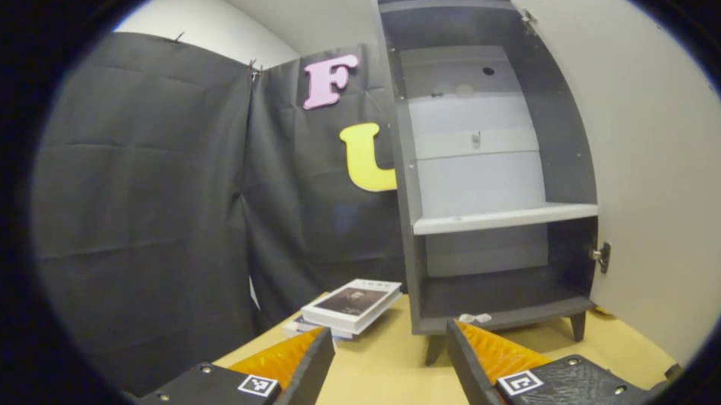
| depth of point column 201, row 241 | 82.0 centimeters |
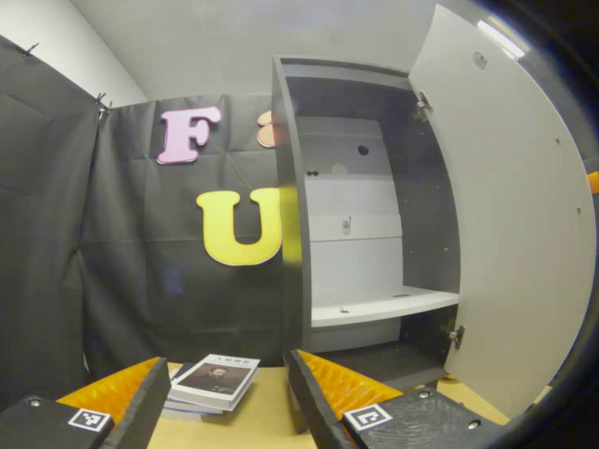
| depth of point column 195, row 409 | 42.2 centimeters |
